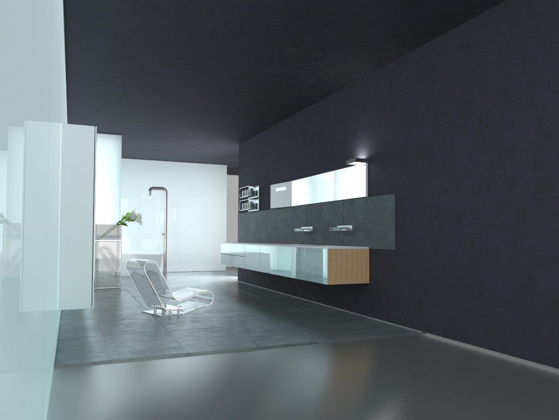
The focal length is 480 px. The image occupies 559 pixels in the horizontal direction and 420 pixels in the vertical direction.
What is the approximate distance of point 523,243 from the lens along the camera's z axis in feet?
16.2

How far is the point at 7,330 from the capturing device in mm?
1117

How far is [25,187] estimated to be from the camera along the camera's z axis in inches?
58.2

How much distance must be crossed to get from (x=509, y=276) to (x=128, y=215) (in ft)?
28.7

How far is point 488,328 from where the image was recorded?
5340 mm

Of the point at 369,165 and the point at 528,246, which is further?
the point at 369,165

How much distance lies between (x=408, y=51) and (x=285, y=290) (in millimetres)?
5606

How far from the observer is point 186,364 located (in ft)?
15.6

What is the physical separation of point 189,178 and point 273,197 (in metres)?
6.74

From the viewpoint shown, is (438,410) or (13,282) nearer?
(13,282)

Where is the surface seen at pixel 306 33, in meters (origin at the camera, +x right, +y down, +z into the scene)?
(0.34, -2.35, 6.07)

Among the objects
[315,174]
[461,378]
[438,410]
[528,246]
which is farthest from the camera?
[315,174]

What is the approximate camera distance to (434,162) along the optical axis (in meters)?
6.19

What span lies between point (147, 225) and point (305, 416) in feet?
44.8

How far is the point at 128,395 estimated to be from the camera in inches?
151

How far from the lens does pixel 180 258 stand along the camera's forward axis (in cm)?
1659

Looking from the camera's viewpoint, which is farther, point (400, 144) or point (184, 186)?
point (184, 186)

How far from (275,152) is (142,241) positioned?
7151 millimetres

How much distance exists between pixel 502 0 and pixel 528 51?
2.31ft

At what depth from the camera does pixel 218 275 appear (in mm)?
15297

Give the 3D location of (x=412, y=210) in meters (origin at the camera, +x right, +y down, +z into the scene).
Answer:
(1.81, -0.14, 6.56)

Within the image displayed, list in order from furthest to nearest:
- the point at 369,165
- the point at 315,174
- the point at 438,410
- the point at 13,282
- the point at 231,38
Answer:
the point at 315,174 > the point at 369,165 > the point at 231,38 > the point at 438,410 > the point at 13,282

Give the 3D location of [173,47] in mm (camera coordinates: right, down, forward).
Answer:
(-1437, -2342, 6552)
